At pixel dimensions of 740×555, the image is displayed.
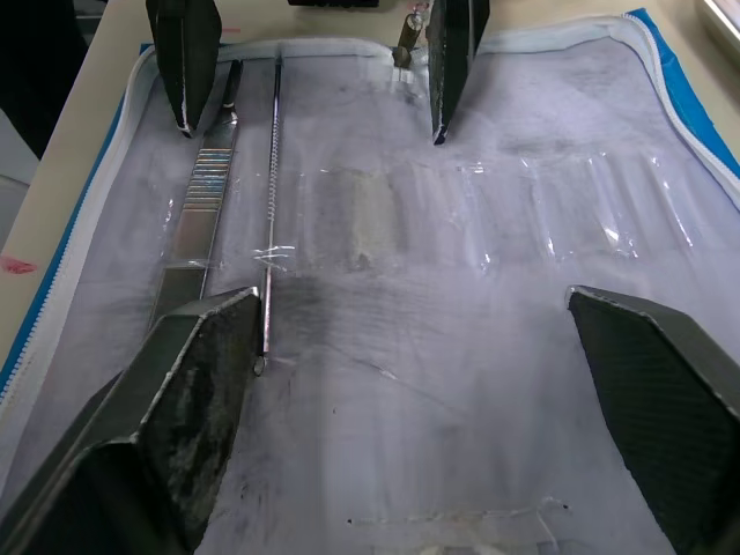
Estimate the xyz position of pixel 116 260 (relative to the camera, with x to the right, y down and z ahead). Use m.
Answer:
(-0.062, -0.003, 0.109)

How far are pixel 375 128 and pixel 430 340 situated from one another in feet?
0.219

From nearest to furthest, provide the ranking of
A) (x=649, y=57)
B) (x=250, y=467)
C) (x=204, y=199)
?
1. (x=250, y=467)
2. (x=204, y=199)
3. (x=649, y=57)

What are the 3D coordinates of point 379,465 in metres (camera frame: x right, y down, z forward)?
(0.002, 0.037, 0.088)

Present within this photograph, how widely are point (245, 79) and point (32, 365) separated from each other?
0.333 feet

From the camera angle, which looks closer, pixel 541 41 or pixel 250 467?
pixel 250 467

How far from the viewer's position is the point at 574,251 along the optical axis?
111mm

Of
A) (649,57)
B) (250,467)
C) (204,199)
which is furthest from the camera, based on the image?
(649,57)

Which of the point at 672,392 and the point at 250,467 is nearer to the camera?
the point at 672,392

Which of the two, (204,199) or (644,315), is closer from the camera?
(644,315)

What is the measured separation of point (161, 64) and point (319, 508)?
124 millimetres

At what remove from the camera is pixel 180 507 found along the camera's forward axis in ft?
0.198

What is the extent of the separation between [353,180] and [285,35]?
8.1 centimetres

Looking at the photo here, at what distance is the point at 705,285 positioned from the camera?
106mm

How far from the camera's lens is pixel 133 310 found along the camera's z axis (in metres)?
0.102

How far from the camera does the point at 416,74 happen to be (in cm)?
14.6

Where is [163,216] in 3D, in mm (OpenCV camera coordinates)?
(-53, -15, 116)

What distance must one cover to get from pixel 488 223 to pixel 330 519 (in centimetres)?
7.7

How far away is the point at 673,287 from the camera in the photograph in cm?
10.6

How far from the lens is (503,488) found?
86 millimetres

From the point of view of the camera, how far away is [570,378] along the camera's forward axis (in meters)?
0.095

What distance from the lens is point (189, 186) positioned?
0.400 feet

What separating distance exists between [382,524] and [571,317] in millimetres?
60
